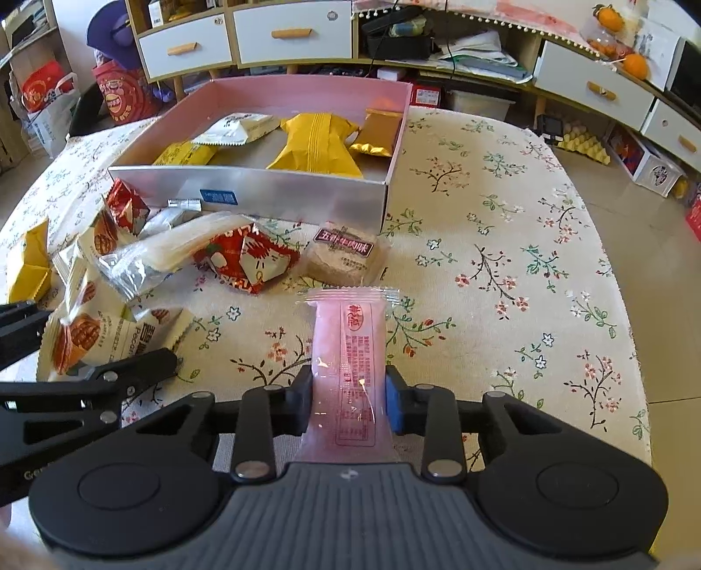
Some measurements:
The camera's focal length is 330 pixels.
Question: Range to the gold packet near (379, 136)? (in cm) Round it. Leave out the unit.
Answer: 28

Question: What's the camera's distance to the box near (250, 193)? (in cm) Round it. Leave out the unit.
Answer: 22

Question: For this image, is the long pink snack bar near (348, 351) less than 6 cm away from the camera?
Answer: no

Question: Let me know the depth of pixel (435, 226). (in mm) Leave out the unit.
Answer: 232

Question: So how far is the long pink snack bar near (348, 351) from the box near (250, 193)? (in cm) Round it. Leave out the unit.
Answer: 14

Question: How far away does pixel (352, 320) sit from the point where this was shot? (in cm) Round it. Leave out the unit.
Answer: 14

